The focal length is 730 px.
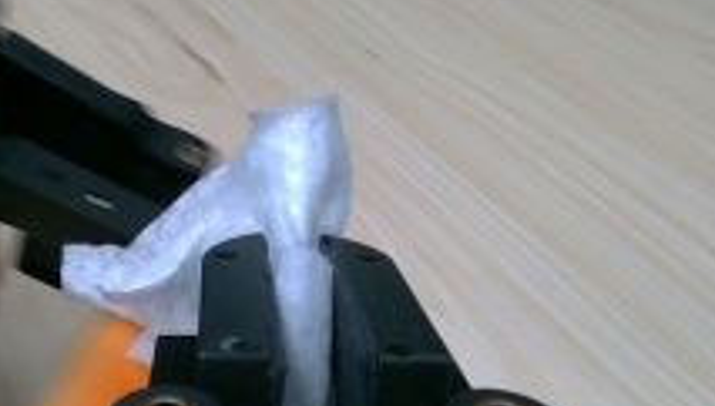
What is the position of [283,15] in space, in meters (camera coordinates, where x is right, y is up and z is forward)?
(-0.044, 0.108, 0.424)

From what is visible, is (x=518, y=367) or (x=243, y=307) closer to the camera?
(x=243, y=307)

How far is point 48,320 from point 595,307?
205 millimetres

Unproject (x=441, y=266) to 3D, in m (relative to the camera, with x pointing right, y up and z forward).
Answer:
(0.031, -0.025, 0.298)

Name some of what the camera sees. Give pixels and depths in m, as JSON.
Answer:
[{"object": "white wipe", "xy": [263, 216], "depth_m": 0.109}]

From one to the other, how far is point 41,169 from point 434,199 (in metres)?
0.211

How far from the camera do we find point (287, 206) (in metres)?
0.107

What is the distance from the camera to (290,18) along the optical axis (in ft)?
1.386

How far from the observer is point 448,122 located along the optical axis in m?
0.365

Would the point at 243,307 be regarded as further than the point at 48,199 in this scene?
No

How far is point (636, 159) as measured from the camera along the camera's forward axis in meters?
0.357

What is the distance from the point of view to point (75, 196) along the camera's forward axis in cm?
13.6

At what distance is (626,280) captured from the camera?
303 mm

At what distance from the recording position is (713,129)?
0.378 meters

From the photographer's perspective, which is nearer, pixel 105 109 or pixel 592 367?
pixel 105 109

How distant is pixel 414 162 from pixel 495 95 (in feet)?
0.226

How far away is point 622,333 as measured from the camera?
0.932ft

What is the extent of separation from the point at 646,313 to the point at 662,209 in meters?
0.060
